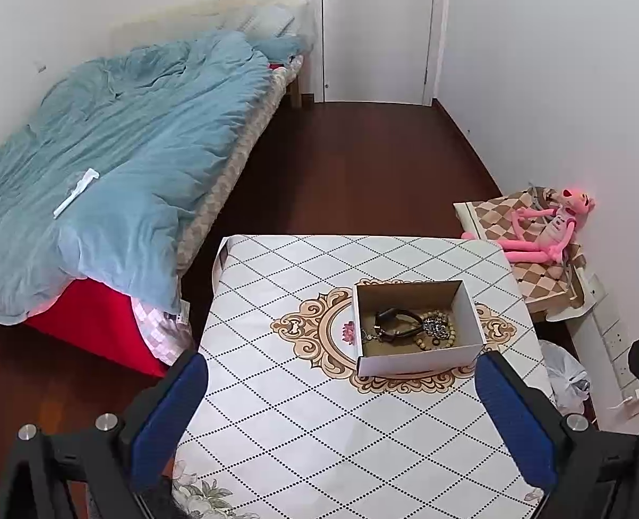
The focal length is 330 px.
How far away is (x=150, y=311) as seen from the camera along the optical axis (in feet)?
1.895

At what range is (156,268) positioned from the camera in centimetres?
53.1

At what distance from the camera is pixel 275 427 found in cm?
41.0

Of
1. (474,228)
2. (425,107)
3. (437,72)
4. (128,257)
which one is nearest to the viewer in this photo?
(128,257)

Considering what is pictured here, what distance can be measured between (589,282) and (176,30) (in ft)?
9.025

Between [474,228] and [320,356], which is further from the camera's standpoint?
[474,228]

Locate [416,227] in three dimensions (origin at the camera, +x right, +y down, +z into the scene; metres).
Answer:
(0.414, -0.138, 1.356)

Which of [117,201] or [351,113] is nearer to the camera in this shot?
[117,201]

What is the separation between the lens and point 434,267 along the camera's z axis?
1.962 feet

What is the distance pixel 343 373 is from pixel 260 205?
113.8 cm

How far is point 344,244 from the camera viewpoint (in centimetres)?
65.0

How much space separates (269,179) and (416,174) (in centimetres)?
76.2

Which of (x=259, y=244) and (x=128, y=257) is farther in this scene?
(x=259, y=244)

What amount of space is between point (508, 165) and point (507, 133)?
0.153 metres

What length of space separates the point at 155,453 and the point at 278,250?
58.1cm

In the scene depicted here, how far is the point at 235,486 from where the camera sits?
0.349 m

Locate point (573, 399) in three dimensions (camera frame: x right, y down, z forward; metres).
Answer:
(0.683, 0.387, 0.631)

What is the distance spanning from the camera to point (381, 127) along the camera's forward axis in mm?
2048

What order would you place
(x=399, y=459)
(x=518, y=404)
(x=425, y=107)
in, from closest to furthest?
(x=518, y=404) < (x=399, y=459) < (x=425, y=107)

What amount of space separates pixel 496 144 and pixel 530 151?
339 mm

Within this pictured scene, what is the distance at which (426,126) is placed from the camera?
2.060 m

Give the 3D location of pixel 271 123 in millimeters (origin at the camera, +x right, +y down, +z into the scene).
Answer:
(-341, -940, 2117)

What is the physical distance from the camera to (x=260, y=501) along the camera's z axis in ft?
1.101
